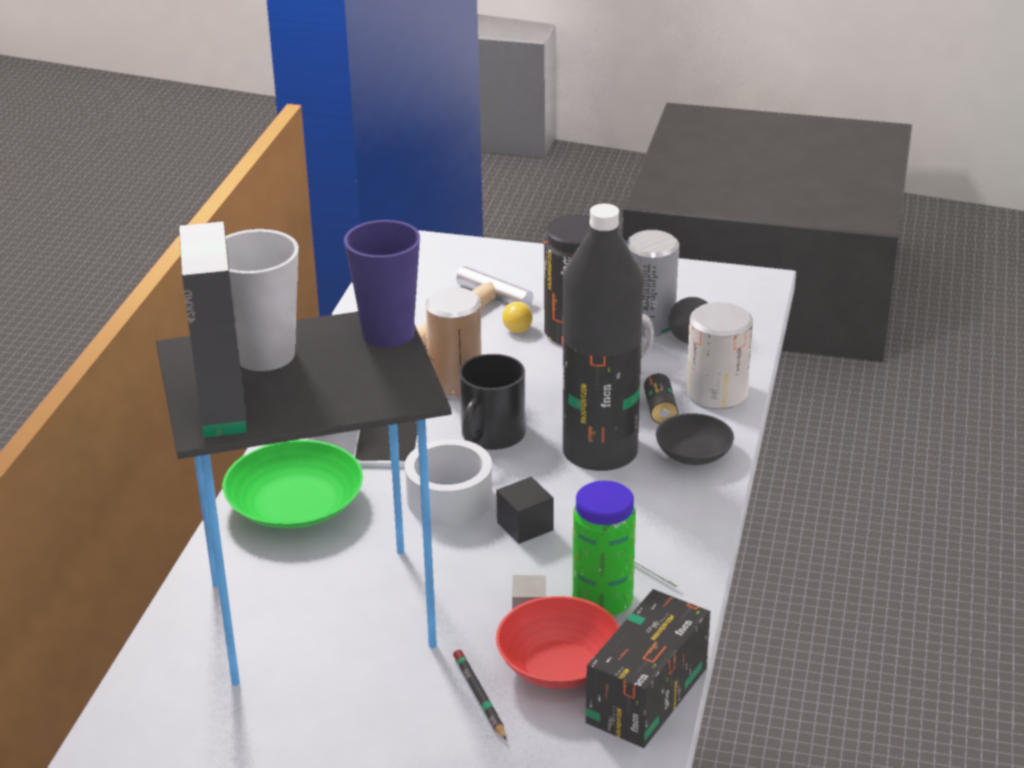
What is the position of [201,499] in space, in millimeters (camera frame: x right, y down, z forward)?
(-314, 117, 1781)

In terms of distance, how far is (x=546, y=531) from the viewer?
1.911 m

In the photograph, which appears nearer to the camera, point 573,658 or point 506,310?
point 573,658

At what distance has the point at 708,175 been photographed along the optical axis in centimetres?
391.2

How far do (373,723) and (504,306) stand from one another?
0.775m

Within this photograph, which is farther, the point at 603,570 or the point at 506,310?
the point at 506,310

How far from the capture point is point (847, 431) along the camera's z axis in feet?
11.912

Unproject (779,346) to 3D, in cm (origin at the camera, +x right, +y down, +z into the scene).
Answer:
(33.8, -4.7, 222.4)

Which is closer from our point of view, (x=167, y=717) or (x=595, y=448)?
(x=167, y=717)

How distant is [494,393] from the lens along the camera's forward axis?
1999mm

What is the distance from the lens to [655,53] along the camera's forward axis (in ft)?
14.946

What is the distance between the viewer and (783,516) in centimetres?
339.7

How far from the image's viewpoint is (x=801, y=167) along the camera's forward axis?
3.938m

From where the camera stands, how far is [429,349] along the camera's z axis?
83.06 inches

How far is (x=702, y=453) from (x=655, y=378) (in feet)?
0.417

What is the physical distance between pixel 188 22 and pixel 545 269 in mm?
3131

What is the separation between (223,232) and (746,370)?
2.565 feet
